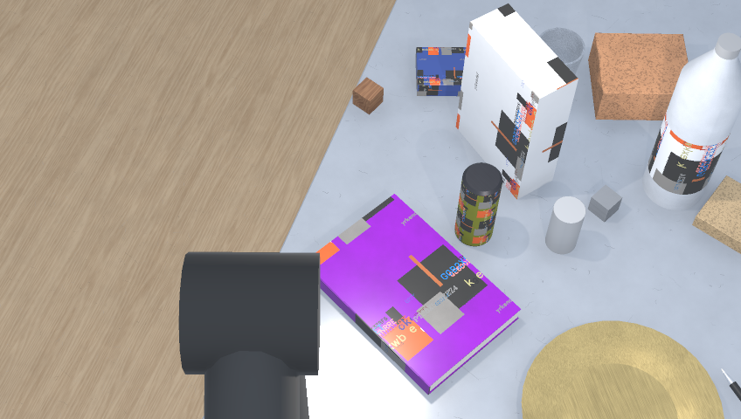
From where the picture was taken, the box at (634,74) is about 1.81 m away.
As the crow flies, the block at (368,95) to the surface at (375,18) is 1.38 m.
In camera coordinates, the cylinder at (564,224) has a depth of 1.65 m.
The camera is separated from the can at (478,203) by 1.62 m.
